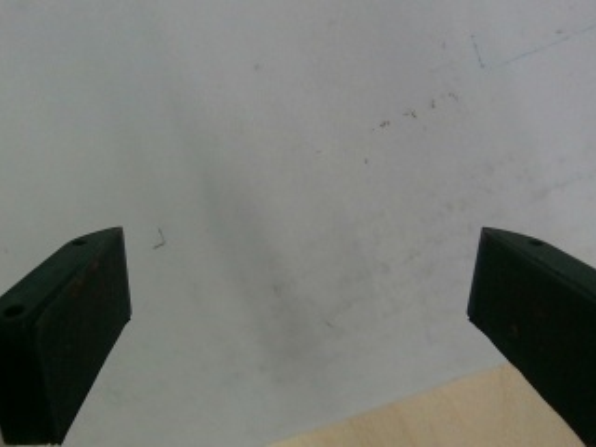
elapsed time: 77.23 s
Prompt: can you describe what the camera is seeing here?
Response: a pale greyish-white sheet with faint smudges and small dark marks covers most of the view. a bit of light wood-coloured surface shows along the bottom right, and two dark gripper fingers come in from the left and right edges.

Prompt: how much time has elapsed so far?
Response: 77.23 seconds have elapsed.

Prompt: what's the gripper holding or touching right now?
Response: nothing, it's empty

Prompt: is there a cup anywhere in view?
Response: no, there's no cup

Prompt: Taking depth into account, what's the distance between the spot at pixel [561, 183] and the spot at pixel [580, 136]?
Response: approximately 20mm

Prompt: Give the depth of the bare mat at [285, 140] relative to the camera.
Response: approximately 170mm

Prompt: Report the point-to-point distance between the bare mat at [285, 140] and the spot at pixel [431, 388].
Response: approximately 129mm

